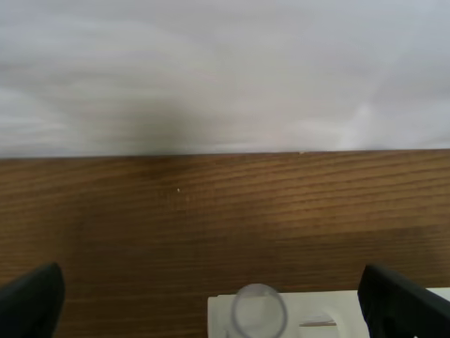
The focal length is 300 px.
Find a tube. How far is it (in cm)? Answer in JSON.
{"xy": [255, 308], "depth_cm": 20.6}
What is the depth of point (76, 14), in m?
0.174
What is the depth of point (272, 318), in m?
0.202
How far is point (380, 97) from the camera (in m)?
0.237
